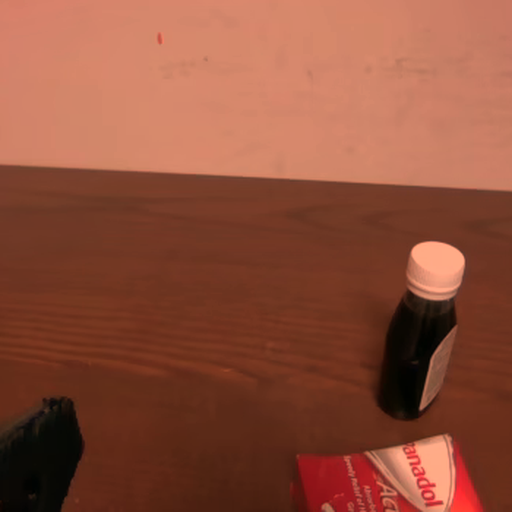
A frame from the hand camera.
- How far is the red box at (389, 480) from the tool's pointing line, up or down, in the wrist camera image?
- 12.8 cm down
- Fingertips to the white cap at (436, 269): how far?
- 17.7 cm
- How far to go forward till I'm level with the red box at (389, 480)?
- 8.5 cm
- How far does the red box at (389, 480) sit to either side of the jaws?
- 4.7 cm right
